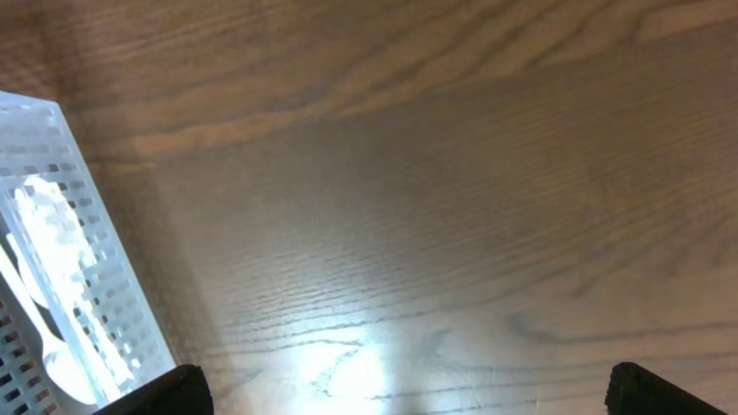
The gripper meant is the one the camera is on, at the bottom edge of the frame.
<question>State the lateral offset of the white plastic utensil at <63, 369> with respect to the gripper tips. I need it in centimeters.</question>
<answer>Left 27.7cm.</answer>
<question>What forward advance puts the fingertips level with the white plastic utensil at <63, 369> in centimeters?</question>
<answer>21.5cm.</answer>
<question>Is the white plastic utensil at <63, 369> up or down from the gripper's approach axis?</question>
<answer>Down.</answer>
